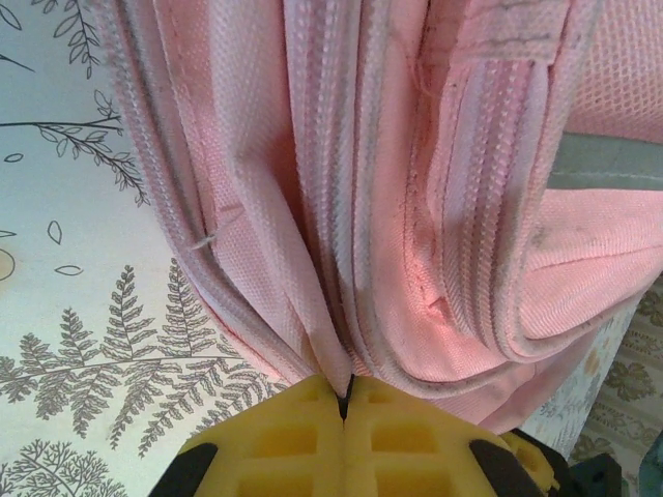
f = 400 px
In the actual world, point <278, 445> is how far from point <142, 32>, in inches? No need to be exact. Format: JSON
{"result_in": 4}
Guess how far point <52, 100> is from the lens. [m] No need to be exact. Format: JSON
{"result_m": 0.11}
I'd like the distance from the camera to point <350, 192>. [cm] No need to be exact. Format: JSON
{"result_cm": 8}
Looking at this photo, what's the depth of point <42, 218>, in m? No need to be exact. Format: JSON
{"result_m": 0.11}
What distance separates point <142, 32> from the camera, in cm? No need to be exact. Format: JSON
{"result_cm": 9}
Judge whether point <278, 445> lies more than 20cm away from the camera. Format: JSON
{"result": false}
